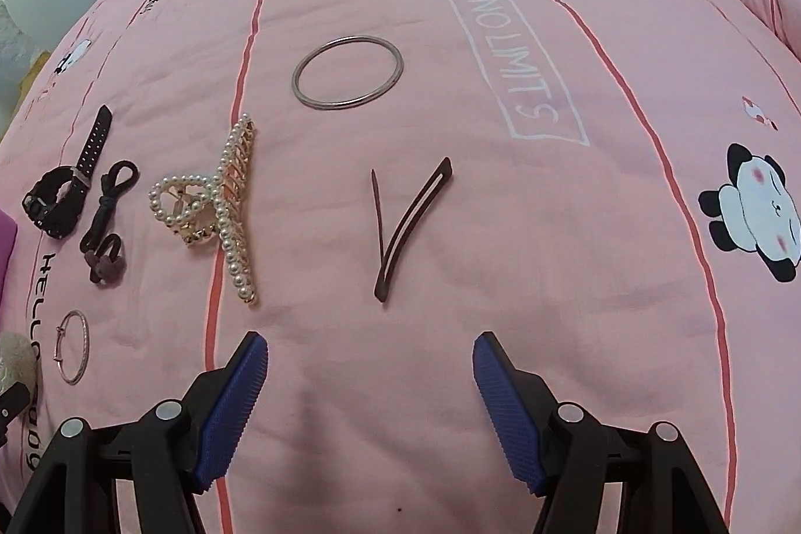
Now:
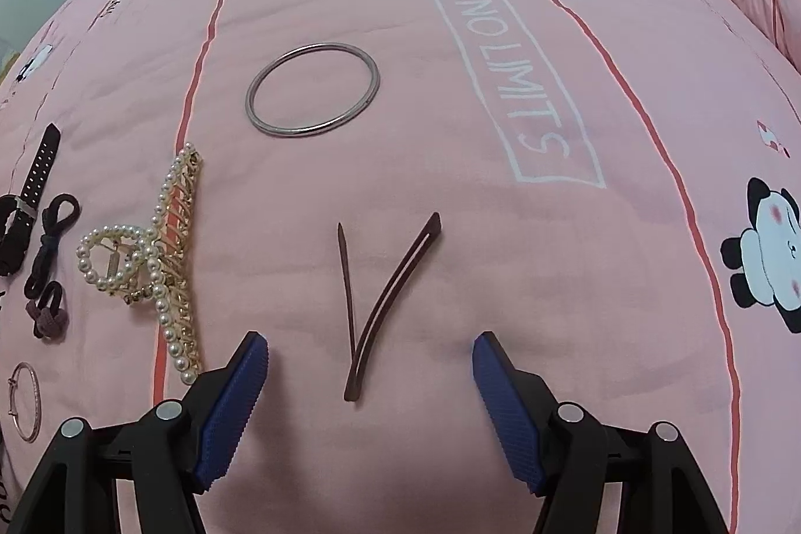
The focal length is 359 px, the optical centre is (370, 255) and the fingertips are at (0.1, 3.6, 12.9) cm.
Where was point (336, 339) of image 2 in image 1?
[369, 256]
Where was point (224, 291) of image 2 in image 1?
[276, 227]
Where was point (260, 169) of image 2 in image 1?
[307, 134]
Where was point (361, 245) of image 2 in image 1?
[389, 185]
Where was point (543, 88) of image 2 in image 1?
[538, 69]
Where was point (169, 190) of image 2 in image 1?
[231, 147]
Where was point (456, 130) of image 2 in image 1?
[465, 101]
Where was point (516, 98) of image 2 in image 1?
[515, 77]
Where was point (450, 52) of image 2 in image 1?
[461, 42]
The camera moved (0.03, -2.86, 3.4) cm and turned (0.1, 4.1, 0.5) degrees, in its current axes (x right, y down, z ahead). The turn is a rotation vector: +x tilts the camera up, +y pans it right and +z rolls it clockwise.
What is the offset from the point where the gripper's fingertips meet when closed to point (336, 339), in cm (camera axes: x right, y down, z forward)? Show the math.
In image 1: (369, 256)
Lens distortion: small
Without the rotation = (369, 256) rotated by (-0.1, -4.1, -0.5) degrees = (343, 257)
Parallax in y = 257 − 339 = -82 px
Pixels from centre = 257 − 255 = 2 px
Depth = (focal length × move down − pixels from centre × move ahead) ÷ parallax = (359 × (-2.86) − 2 × 3.4) ÷ (-82) = (-1026.74 − 6.8) ÷ (-82) = -1033.54 ÷ (-82) = 12.6 cm
Right of the camera = (x − centre x) × depth ÷ focal length = (336 − 370) × 12.6 ÷ 359 = -1.2 cm
Down from the camera = (y − centre y) × depth ÷ focal length = (339 − 255) × 12.6 ÷ 359 = 2.9 cm
From the fingertips = (right, down, depth) − fingertips = (-1.2, 2.9, 12.6) − (0.1, 3.6, 12.9) = (-1.3, -0.7, -0.3) cm
Would the fingertips close on that exact spot? yes
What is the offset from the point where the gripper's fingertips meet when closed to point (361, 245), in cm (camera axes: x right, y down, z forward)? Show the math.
In image 1: (389, 185)
Lens distortion: small
Without the rotation = (389, 185) rotated by (-0.1, -4.1, -0.5) degrees = (363, 186)
Parallax in y = 186 − 245 = -59 px
Pixels from centre = 186 − 255 = -69 px
Depth = (focal length × move down − pixels from centre × move ahead) ÷ parallax = (359 × (-2.86) − (-69) × 3.4) ÷ (-59) = (-1026.74 − (-234.6)) ÷ (-59) = -792.14 ÷ (-59) = 13.4 cm
Right of the camera = (x − centre x) × depth ÷ focal length = (361 − 370) × 13.4 ÷ 359 = -0.3 cm
Down from the camera = (y − centre y) × depth ÷ focal length = (245 − 255) × 13.4 ÷ 359 = -0.4 cm
From the fingertips = (right, down, depth) − fingertips = (-0.3, -0.4, 13.4) − (0.1, 3.6, 12.9) = (-0.4, -4.0, 0.5) cm
Would the fingertips close on that exact spot? no
